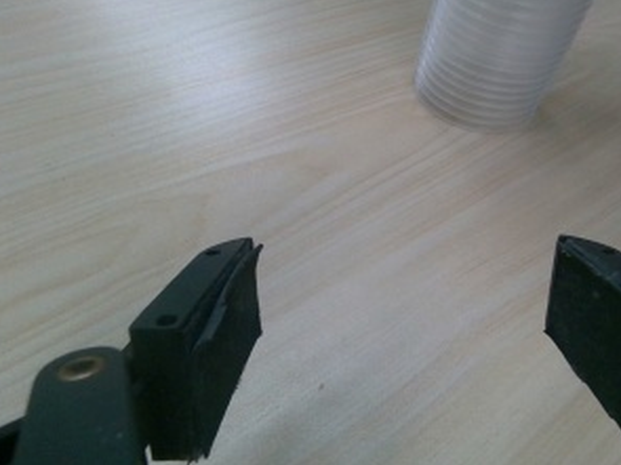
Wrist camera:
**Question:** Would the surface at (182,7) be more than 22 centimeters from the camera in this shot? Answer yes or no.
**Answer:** Yes

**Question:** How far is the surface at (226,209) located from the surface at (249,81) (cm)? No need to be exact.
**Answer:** 9 centimeters

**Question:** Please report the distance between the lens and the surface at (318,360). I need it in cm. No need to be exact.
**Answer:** 16 centimeters

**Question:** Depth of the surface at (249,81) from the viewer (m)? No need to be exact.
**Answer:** 0.25 meters

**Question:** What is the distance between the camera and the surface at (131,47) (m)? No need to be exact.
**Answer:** 0.26 meters

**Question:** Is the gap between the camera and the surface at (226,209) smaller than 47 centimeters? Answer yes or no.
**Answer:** Yes

